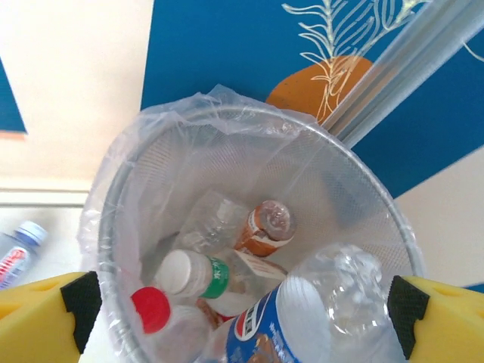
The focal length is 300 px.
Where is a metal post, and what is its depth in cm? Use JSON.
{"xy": [401, 68], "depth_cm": 33.0}
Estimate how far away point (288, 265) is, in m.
0.395
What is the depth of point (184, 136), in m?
0.249
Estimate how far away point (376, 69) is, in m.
0.349
